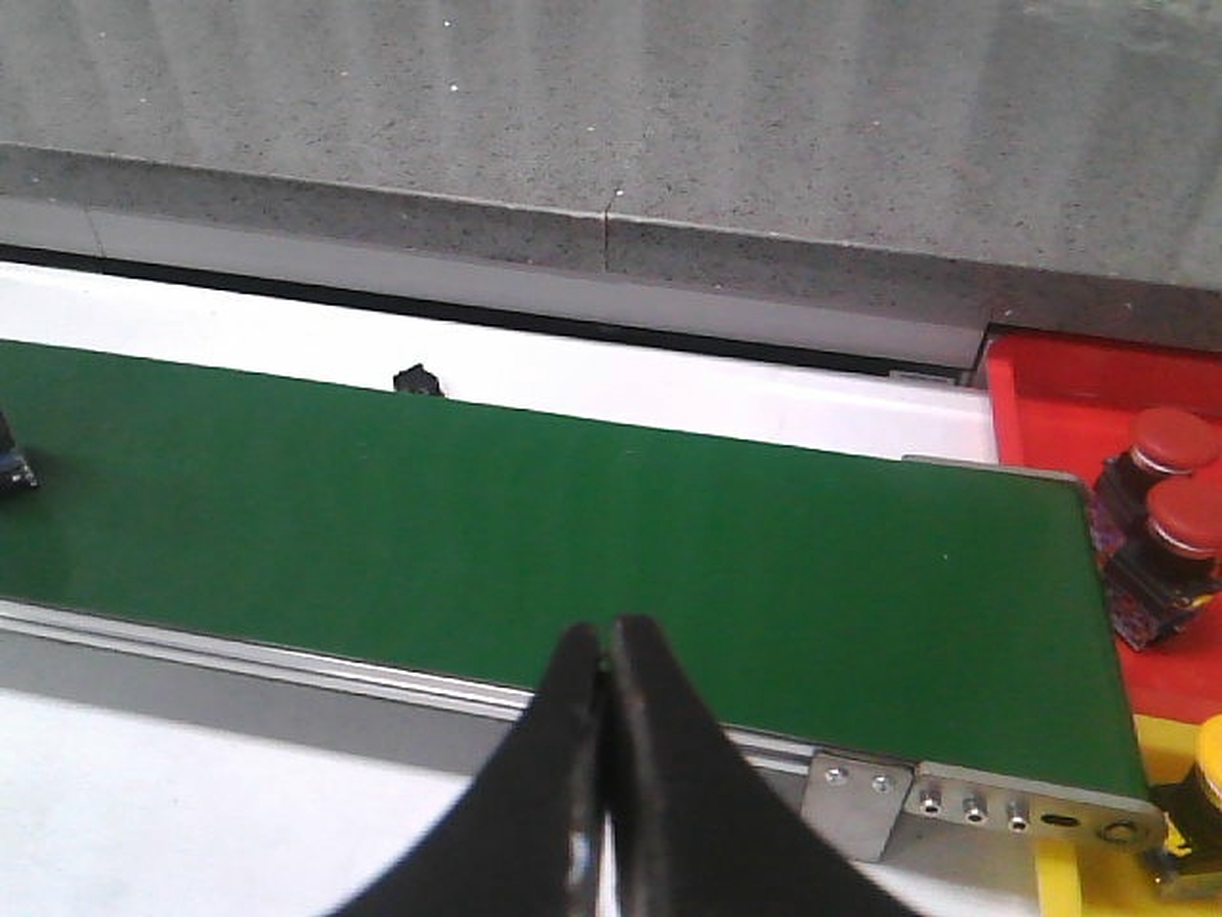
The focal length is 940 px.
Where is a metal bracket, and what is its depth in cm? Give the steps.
Location: (854, 797)
Endpoints: (805, 793), (898, 816)
Size in pixels = √((898 − 805)² + (816 − 793)²) = 96 px
Physical size ≈ 3.2 cm
Distance from the camera = focal length × physical size / size in pixels = 940 × 3.2 / 96 = 31.3 cm
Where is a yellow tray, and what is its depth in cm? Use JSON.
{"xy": [1083, 883], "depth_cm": 34.4}
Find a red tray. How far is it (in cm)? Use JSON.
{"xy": [1066, 392], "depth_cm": 53.6}
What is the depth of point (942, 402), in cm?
54.6
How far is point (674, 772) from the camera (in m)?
0.079
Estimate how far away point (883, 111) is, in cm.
61.9
